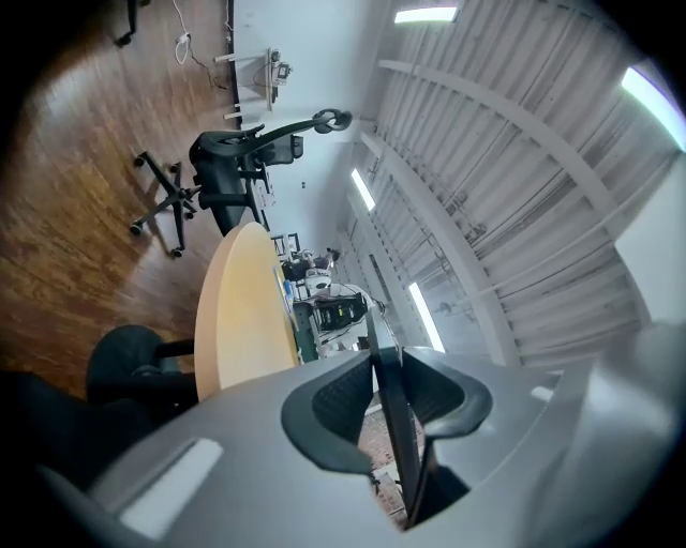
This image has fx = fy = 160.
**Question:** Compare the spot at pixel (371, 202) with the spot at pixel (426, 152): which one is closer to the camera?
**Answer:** the spot at pixel (426, 152)

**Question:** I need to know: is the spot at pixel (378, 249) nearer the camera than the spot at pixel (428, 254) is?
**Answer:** no

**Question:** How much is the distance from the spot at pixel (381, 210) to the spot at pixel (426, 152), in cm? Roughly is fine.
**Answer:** 179 centimeters

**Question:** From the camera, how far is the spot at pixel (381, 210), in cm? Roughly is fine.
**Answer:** 382 centimeters

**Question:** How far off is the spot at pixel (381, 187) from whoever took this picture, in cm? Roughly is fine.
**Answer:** 358 centimeters

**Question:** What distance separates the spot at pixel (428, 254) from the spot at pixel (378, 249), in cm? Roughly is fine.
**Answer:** 149 centimeters

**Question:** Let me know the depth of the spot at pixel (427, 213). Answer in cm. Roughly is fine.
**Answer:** 214 centimeters

